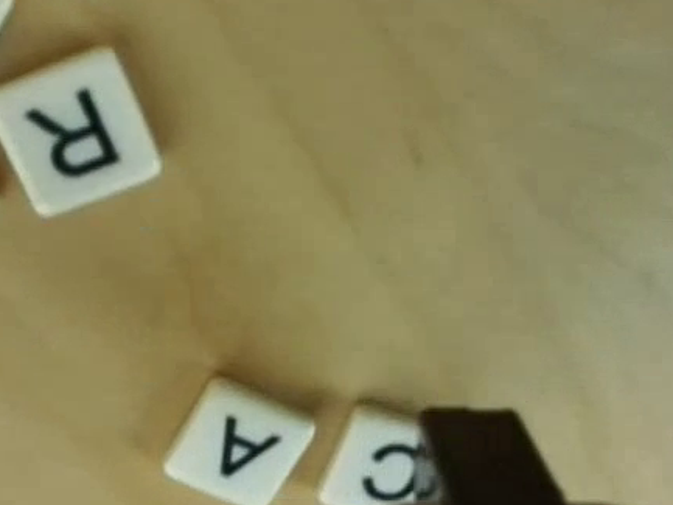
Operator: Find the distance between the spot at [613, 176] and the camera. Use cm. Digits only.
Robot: 17.5
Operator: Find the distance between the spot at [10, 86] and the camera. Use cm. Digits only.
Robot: 15.2
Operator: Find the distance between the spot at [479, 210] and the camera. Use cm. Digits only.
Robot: 17.4
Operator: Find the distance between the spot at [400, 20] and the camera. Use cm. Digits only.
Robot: 16.1
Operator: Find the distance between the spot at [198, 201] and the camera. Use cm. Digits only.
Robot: 16.6
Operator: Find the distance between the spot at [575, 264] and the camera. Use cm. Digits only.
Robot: 18.0
